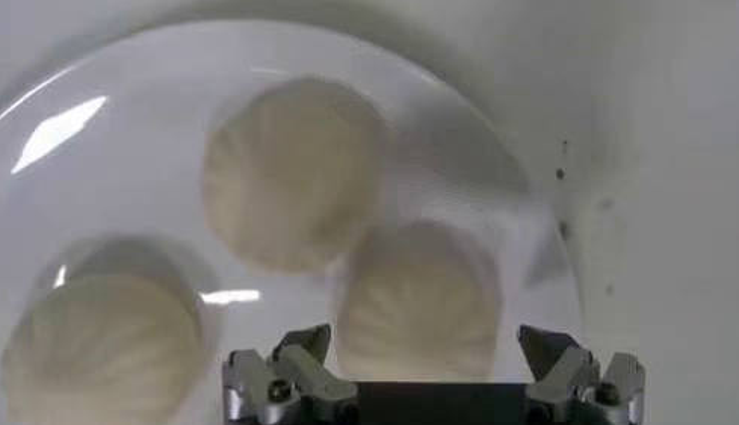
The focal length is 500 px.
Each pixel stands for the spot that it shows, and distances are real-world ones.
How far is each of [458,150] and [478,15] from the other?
0.242 ft

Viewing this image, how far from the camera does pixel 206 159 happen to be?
239 mm

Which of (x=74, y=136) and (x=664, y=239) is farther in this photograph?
(x=664, y=239)

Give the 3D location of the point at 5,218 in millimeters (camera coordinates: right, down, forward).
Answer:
(-160, 3, 228)

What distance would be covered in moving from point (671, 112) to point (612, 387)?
18.0 centimetres

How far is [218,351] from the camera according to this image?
247 mm

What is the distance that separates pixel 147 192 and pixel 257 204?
5.1 cm

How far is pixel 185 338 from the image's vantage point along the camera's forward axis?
242 millimetres

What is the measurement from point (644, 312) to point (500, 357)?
0.085 metres

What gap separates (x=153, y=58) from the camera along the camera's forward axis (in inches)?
8.84

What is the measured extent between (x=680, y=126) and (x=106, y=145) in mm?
292

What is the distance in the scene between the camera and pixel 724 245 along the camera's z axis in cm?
26.5

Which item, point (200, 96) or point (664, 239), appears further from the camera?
point (664, 239)

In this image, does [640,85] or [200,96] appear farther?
[640,85]

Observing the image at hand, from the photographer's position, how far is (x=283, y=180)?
0.241 metres

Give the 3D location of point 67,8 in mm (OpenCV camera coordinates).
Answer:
(-141, -95, 240)

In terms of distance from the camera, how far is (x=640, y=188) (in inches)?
10.26

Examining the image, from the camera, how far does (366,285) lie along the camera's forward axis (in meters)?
0.249

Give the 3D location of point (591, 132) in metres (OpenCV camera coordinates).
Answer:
(0.119, -0.043, 0.258)

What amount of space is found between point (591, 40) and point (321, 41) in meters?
0.144

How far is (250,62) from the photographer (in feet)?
0.747
